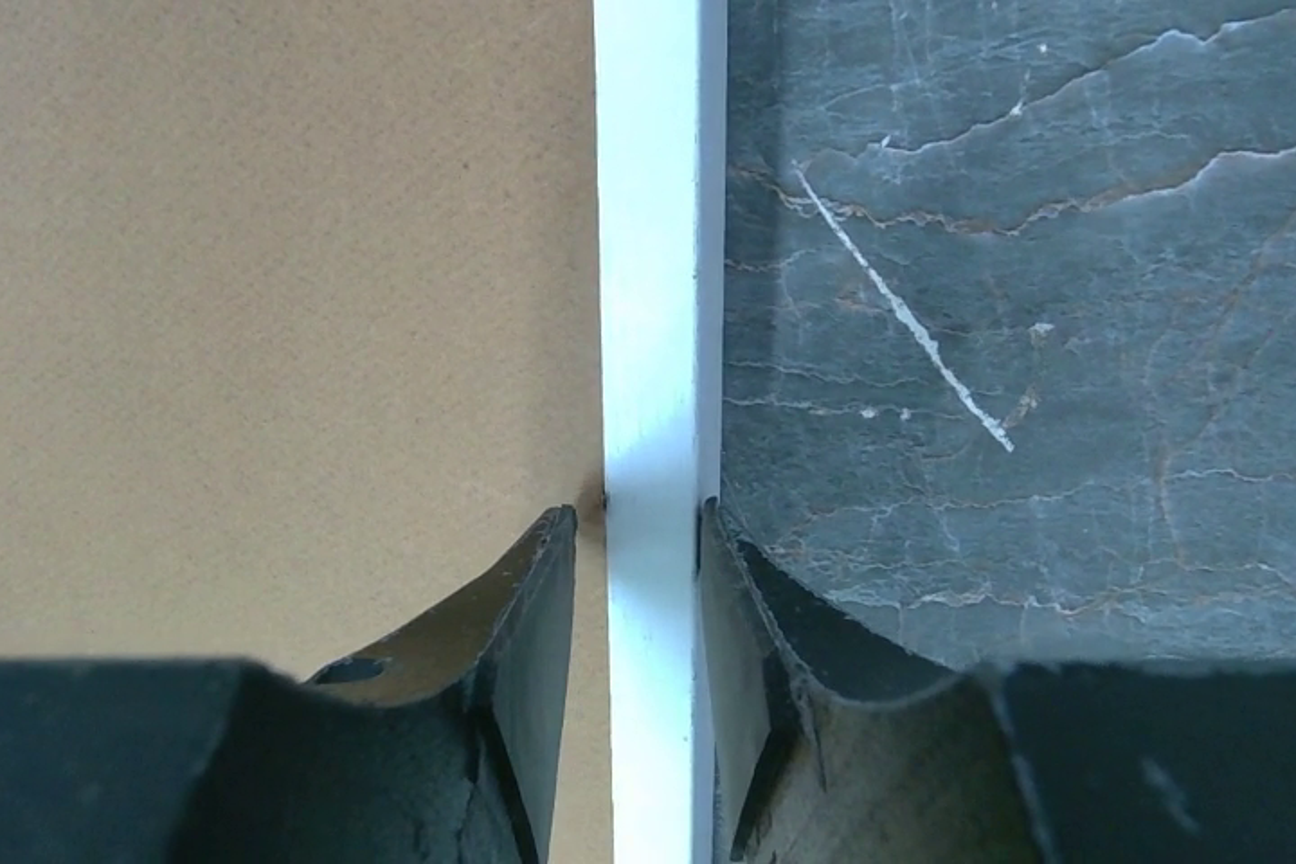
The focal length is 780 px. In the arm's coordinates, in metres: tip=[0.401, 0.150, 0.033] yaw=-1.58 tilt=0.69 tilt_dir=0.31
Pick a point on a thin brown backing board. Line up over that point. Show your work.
Thin brown backing board: at (242, 378)
Going straight down, the gripper lands at: (645, 510)
Error right in the picture ≈ -0.098 m
Error up in the picture ≈ 0.021 m
Picture right, in the arm's axes = (cos(yaw), sin(yaw)) = (cos(-1.58), sin(-1.58)) = (-0.009, -1.000)
Picture up, in the arm's axes = (-sin(yaw), cos(yaw)) = (1.000, -0.009)
Move = error right * picture right + error up * picture up = -0.098 * (-0.009, -1.000) + 0.021 * (1.000, -0.009) = (0.022, 0.098) m
New position = tip + move = (0.401, 0.150) + (0.022, 0.098) = (0.423, 0.248) m
Length of the move = sqrt(0.022^2 + 0.098^2) = 0.100 m
Lined up before the move (within 0.02 m)? 0.100 >= 0.02, so no
